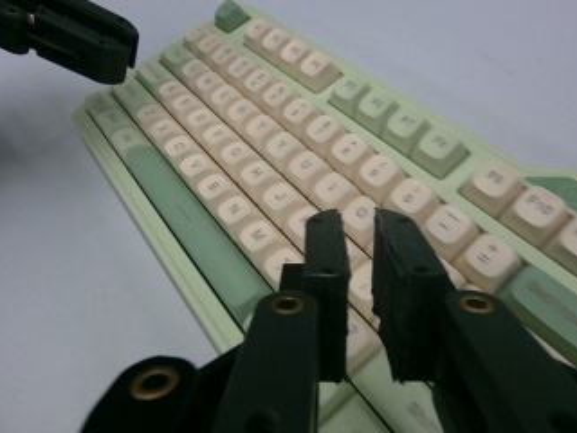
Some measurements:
deeper of point (x=426, y=201) and point (x=305, y=147)	Point (x=305, y=147).
farthest of point (x=303, y=174) and point (x=498, y=285)	Point (x=303, y=174).
direct distance point (x=426, y=201)–point (x=336, y=397)	3.1 in.
point (x=500, y=18)/point (x=336, y=397) farther from lens	Point (x=500, y=18).
point (x=303, y=174) → point (x=305, y=147) length	0.8 in.
point (x=110, y=49) distance from lens	7.9 in.
